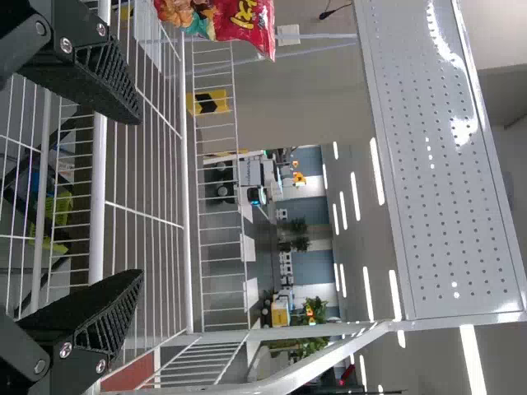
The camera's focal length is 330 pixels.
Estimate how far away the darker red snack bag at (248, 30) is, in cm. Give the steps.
Actual size ≈ 11.1 cm
Endpoints: (215, 30), (273, 30)
Size in the image = 273 - 215 = 58 px
Depth = focal length * actual size / size in the image = 330 * 11.1 / 58 = 63.2 cm
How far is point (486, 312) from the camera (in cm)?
49.2
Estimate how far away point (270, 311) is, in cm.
760.6
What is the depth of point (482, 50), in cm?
160.0
